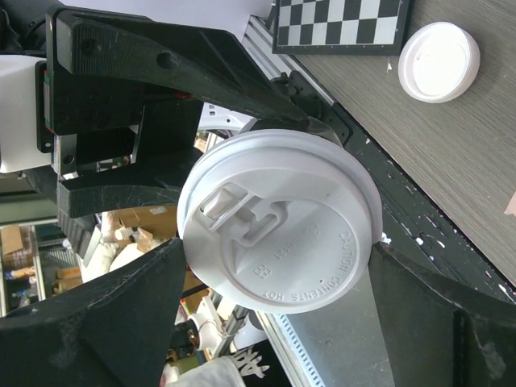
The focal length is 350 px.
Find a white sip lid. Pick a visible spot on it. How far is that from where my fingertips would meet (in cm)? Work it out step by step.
Where the fingertips would meet: at (277, 240), depth ≈ 14.9 cm
White sip lid: at (280, 218), depth ≈ 13.9 cm
Forward = object depth - fingertip depth = 13.9 - 14.9 = -1.0 cm
Right of the fingertips ≈ 0.1 cm
Down from the fingertips ≈ -1.0 cm
Total distance = sqrt(forward^2 + right^2 + down^2) = sqrt((-1.0)^2 + 0.1^2 + (-1.0)^2) = 1.4 cm
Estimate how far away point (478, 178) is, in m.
0.443
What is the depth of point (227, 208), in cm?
13.6
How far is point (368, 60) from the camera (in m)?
0.555
